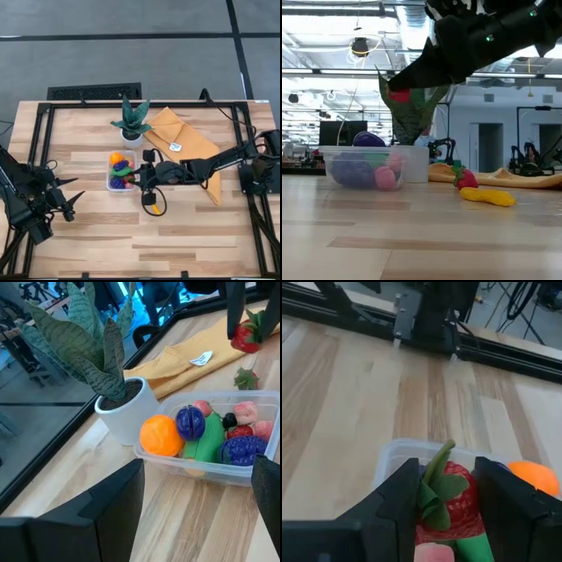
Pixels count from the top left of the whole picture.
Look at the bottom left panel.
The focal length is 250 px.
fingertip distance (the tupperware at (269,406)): 224 mm
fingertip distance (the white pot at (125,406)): 276 mm
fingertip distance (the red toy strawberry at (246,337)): 165 mm
